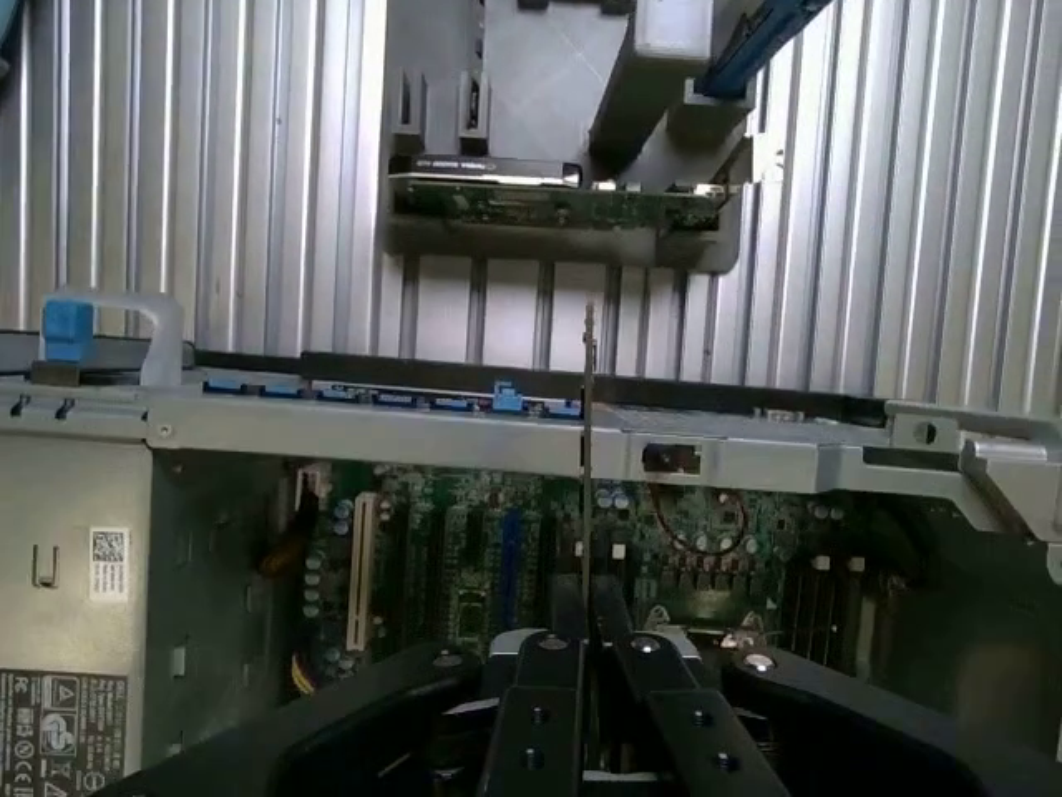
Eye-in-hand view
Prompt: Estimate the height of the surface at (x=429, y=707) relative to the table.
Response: 29.1 centimetres

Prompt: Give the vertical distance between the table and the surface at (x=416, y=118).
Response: 2.7 centimetres

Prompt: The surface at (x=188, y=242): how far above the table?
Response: 0.0 centimetres

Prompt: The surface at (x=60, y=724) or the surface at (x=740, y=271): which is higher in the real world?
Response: The surface at (x=60, y=724)

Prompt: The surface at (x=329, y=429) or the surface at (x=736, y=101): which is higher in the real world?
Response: The surface at (x=329, y=429)

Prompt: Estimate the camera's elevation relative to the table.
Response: 38.4 centimetres

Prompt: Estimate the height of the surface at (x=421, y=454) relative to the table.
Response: 16.9 centimetres

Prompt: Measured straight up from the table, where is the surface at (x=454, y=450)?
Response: 16.9 centimetres

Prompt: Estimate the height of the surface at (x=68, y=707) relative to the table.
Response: 16.3 centimetres

